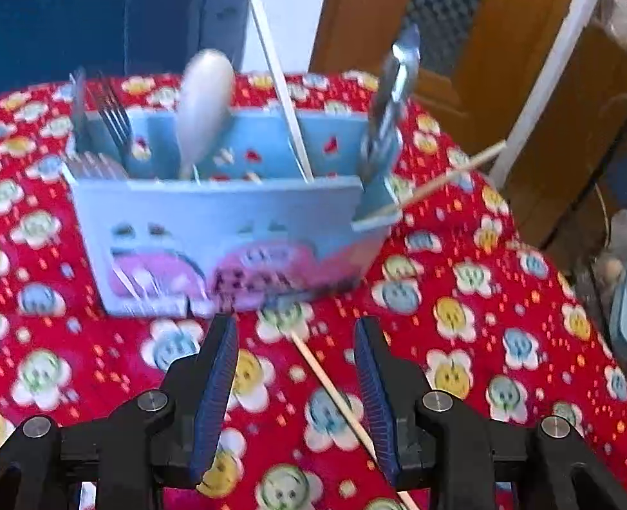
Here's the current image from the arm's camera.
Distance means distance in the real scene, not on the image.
Q1. So how far is point x=476, y=11 from point x=197, y=317? A rough figure will do.
A1. 1436 mm

Q2. Please tell me the depth of point x=385, y=448 as seen from the camera. A rough figure will do.
A2. 75 mm

Q3. How far into the scene is point x=476, y=11, counting from the camera? A rough figure will do.
A3. 1143 mm

